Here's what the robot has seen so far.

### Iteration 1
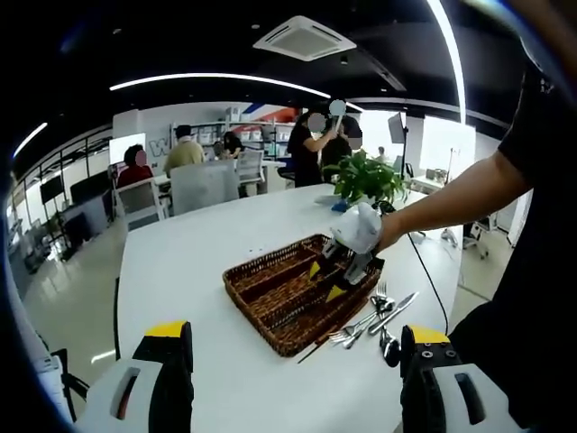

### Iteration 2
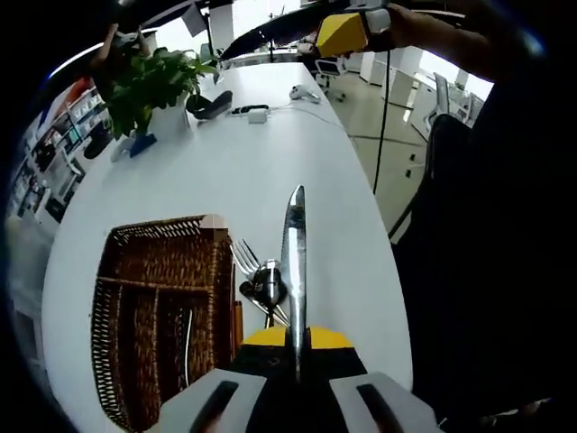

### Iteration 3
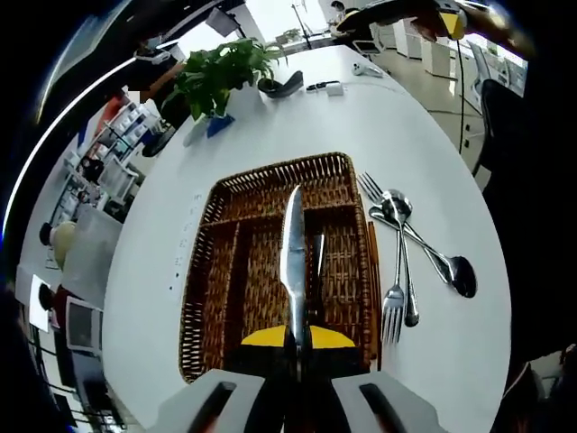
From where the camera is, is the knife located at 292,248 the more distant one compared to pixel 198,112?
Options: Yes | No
No

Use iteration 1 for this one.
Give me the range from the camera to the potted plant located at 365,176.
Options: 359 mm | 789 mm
789 mm

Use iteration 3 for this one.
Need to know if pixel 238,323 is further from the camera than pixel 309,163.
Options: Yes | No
No

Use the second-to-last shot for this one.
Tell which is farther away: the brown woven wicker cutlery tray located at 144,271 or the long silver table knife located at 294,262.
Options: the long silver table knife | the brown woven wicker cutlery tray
the brown woven wicker cutlery tray

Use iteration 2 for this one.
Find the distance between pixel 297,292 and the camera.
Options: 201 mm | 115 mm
115 mm

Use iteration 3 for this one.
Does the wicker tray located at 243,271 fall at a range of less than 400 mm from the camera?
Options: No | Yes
Yes

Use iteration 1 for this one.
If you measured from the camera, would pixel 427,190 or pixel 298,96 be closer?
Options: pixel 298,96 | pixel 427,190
pixel 427,190

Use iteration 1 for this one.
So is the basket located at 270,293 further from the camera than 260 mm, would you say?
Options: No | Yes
Yes

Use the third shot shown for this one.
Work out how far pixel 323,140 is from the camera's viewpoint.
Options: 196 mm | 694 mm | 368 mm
368 mm

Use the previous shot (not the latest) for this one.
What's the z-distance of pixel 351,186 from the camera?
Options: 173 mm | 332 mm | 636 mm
332 mm

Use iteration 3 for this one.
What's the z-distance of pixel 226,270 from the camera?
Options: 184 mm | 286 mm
286 mm

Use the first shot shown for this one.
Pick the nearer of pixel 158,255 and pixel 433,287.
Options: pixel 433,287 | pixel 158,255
pixel 433,287

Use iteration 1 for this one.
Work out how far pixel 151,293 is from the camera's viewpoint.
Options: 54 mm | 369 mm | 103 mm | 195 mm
369 mm

